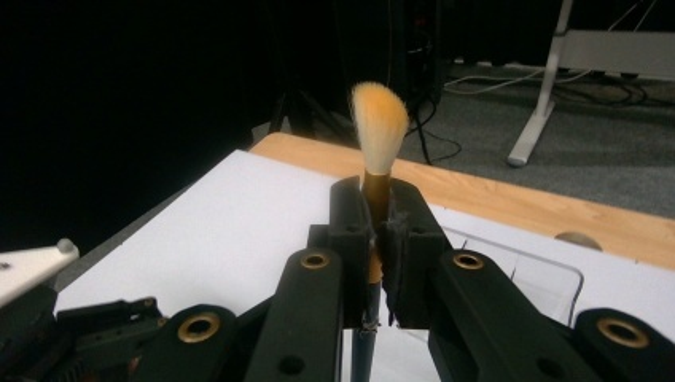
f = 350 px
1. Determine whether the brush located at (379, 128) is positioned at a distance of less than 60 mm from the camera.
nope
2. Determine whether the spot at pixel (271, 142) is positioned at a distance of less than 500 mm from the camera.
nope
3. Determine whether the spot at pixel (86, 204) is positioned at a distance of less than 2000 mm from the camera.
yep
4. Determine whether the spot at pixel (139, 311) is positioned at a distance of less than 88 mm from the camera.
nope
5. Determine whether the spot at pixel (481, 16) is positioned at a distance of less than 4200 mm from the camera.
yep
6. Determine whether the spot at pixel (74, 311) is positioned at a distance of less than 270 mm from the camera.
yep
